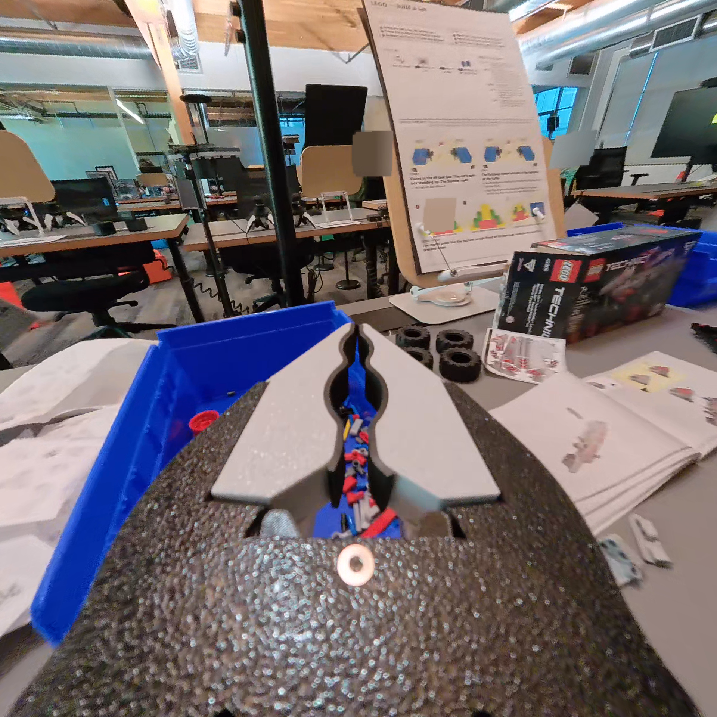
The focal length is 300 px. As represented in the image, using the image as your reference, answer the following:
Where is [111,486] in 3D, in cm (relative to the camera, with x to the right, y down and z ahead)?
(-15.3, 7.9, 18.6)

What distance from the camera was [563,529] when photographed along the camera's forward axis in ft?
0.193

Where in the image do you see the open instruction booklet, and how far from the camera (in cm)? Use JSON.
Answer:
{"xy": [605, 434], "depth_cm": 29.5}

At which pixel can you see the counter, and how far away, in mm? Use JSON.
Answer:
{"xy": [667, 582], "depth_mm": 204}

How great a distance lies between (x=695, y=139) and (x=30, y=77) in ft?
32.001

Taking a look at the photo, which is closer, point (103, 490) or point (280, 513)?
point (280, 513)

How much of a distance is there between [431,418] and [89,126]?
24.273 ft

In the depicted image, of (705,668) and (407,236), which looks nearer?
(705,668)

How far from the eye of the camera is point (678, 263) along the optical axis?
488 millimetres

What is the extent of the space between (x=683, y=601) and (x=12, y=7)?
25.424 ft

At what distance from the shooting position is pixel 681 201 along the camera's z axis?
2.934m

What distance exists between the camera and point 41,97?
4.512 meters

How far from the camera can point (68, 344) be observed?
2133mm

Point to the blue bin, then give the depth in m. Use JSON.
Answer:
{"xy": [163, 396], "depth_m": 0.294}

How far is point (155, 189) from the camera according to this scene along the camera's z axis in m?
4.038

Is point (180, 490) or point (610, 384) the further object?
point (610, 384)

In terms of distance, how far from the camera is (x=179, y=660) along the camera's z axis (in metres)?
0.040

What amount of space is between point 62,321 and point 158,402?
323.2cm

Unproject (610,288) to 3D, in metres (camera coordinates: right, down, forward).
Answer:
(0.371, -0.103, 0.444)

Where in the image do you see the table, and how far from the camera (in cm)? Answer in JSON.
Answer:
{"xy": [659, 620], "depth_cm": 18.7}

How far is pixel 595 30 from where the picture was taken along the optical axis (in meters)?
4.635
